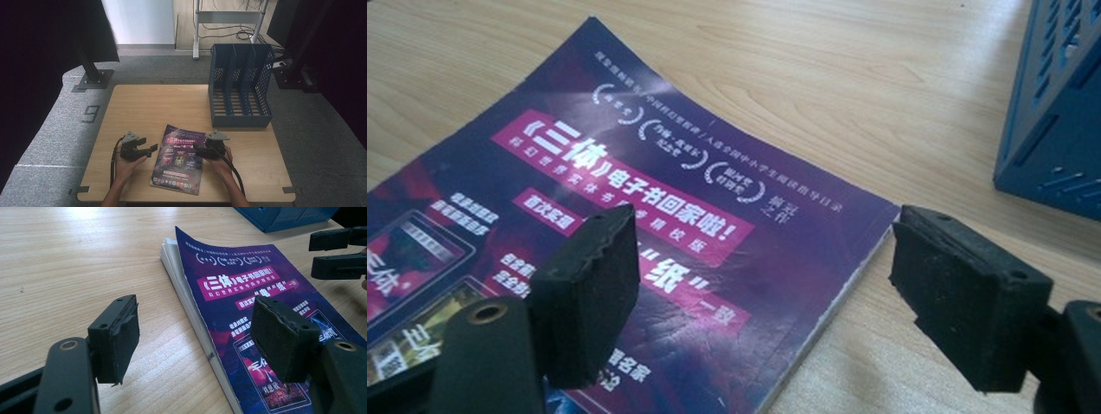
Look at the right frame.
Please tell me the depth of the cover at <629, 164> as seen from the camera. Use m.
Looks like 0.17 meters.
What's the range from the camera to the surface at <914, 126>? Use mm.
188 millimeters from the camera.
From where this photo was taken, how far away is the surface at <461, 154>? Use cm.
I'd say 17 centimeters.
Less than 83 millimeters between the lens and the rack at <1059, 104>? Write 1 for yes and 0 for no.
0
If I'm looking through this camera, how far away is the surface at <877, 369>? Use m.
Its depth is about 0.12 meters.
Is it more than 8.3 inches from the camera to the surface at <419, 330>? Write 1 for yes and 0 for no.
0
